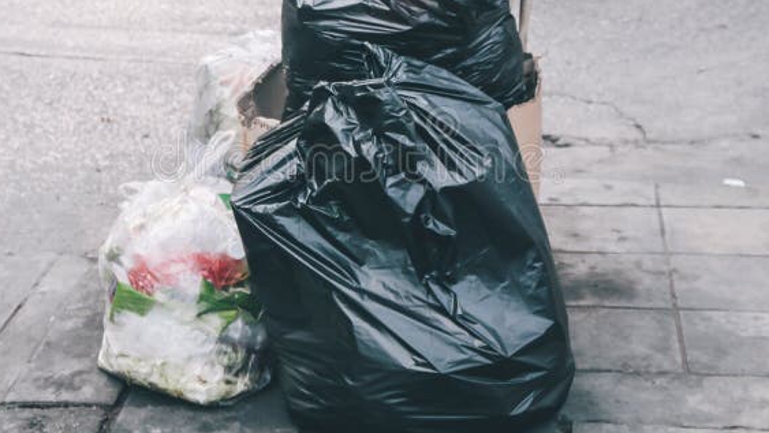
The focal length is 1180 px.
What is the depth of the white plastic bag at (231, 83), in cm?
375.4
